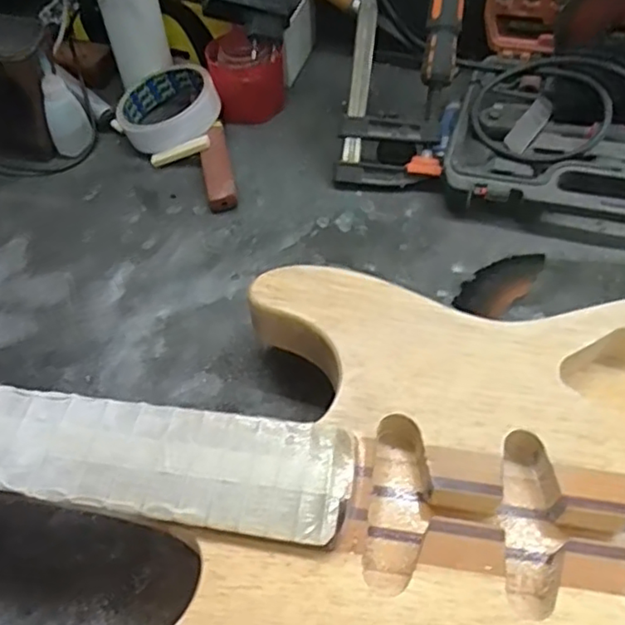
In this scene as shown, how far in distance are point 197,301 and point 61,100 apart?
0.739 feet

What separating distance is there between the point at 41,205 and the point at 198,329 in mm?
195

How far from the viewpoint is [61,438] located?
0.30 m

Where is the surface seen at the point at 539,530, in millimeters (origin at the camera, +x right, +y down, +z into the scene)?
(110, 106, 299)

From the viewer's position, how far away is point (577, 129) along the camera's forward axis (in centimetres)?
50.0

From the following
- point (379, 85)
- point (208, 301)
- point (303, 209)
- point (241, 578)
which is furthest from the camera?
point (379, 85)

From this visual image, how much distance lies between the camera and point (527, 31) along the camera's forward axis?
55.5 cm

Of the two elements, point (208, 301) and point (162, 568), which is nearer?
point (162, 568)

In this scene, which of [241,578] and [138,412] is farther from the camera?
[138,412]

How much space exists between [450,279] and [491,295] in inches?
1.19

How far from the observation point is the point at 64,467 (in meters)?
0.29

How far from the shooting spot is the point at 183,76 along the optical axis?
1.871ft

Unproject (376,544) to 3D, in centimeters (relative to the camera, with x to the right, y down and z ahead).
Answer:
(3.0, 11.0, 29.3)

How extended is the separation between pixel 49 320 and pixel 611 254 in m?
0.40

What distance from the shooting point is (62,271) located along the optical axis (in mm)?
460

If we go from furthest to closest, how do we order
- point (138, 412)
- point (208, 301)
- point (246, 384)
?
point (208, 301), point (246, 384), point (138, 412)

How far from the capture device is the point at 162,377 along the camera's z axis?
0.40 meters

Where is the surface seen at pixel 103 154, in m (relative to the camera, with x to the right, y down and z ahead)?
(-0.181, -0.135, 0.548)

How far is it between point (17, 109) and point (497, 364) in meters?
0.42

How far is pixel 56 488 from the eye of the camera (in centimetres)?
28.2

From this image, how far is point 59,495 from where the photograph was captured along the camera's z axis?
280 mm

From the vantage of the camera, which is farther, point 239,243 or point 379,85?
point 379,85

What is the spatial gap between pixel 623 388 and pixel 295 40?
0.42 metres
